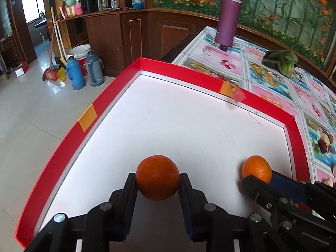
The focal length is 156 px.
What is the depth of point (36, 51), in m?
2.273
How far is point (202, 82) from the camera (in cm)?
20.2
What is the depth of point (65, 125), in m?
1.135
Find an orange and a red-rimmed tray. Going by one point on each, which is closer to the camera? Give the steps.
Orange: at (157, 180), depth ≈ 10.0 cm
Red-rimmed tray: at (178, 69), depth ≈ 20.1 cm
Depths: 10.0 < 20.1
Closer to the camera: orange
